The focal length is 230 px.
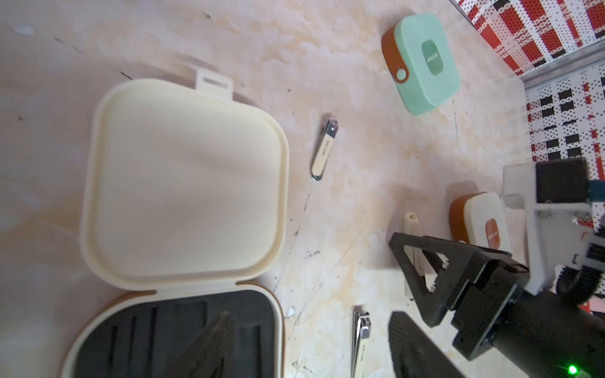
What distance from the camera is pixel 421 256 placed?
243 mm

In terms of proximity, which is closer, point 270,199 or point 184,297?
point 184,297

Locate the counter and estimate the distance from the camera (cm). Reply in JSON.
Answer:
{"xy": [334, 40], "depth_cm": 24.1}

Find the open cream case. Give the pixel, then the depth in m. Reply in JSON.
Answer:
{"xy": [183, 189], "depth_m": 0.152}

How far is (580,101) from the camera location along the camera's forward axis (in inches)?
20.66

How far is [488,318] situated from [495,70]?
20.85 inches

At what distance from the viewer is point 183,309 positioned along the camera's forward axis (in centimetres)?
13.3

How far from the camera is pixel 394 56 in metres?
0.271

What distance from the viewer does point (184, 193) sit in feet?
0.498

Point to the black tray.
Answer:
(176, 346)

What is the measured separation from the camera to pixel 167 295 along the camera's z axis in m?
0.127

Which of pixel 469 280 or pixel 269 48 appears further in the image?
pixel 269 48

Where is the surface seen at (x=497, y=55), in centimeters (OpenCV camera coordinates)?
(42.1, -27.0, 49.4)

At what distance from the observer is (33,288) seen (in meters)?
0.114

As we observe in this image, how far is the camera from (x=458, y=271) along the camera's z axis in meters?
0.168

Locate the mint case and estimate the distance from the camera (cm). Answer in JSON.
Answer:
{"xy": [424, 62], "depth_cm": 27.5}

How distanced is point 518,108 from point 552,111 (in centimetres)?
13.7

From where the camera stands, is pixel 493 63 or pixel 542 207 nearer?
pixel 542 207

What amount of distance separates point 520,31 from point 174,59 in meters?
0.700

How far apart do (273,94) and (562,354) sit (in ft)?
0.834

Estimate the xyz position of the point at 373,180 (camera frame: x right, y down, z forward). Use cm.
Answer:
(7.5, -0.8, 24.4)
